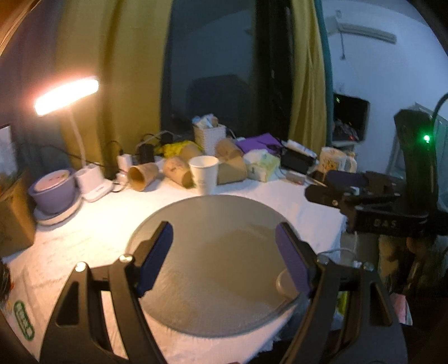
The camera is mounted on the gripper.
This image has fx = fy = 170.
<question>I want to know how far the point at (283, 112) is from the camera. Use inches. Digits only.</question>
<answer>42.2</answer>
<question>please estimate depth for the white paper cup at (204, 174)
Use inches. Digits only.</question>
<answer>15.4</answer>
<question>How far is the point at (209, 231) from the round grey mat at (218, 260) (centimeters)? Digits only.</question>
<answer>7.1</answer>
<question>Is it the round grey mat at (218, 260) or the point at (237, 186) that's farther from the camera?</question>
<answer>point at (237, 186)</answer>
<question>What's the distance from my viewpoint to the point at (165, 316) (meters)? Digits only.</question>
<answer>0.157</answer>
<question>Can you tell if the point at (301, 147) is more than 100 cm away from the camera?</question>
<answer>No</answer>
